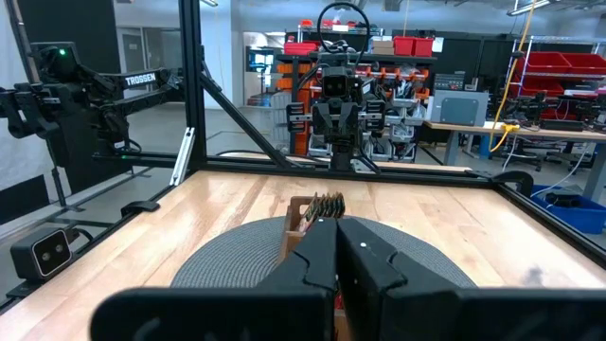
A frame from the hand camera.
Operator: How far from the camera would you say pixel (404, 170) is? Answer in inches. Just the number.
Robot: 30.5
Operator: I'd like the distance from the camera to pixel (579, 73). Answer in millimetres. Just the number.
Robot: 3428
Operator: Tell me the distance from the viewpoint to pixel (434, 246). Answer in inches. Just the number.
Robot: 18.6
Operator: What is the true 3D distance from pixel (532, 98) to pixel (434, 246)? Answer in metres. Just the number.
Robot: 2.347
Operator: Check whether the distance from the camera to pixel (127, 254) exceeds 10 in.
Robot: Yes.
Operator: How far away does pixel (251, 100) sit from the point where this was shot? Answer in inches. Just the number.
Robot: 171.6
